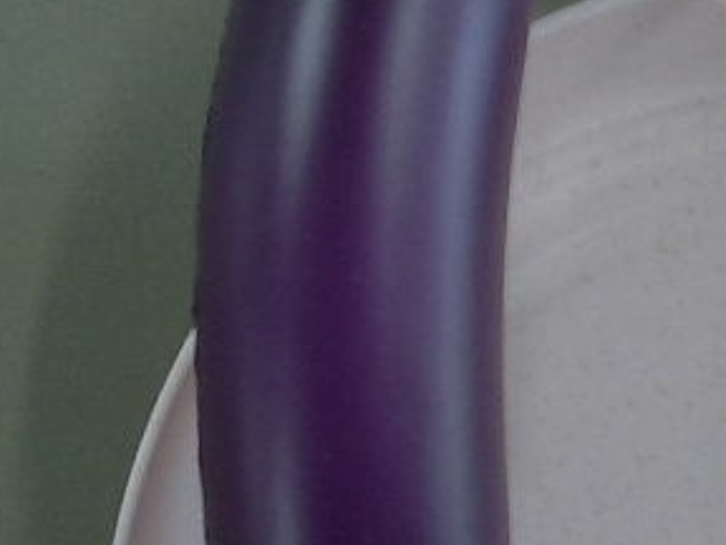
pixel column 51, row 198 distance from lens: 224 mm
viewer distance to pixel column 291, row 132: 149 mm
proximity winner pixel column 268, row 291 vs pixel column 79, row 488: pixel column 268, row 291
